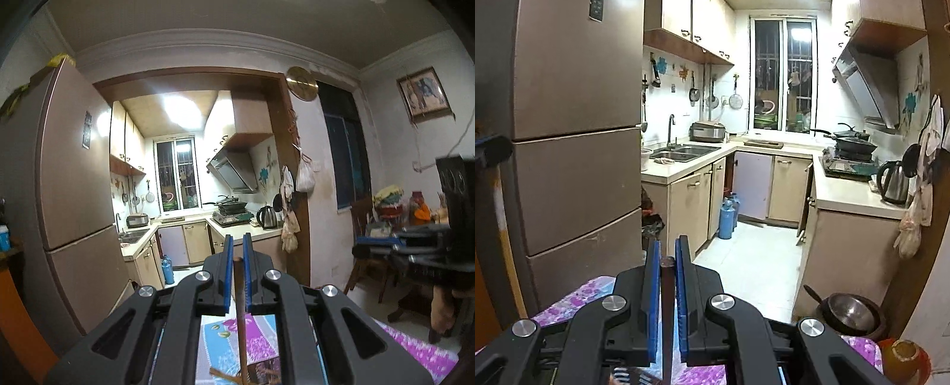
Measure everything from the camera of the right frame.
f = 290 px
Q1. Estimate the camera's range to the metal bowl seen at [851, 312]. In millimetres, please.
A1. ~1292 mm.

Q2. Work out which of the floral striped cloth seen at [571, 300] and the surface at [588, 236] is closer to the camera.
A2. The floral striped cloth seen at [571, 300].

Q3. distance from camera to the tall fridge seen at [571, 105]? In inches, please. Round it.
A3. ~30 in.

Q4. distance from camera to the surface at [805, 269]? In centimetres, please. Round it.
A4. ~147 cm.

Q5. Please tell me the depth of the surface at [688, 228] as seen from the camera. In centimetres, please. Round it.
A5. ~197 cm.

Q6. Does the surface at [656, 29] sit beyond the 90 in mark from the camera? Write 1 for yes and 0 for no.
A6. 0

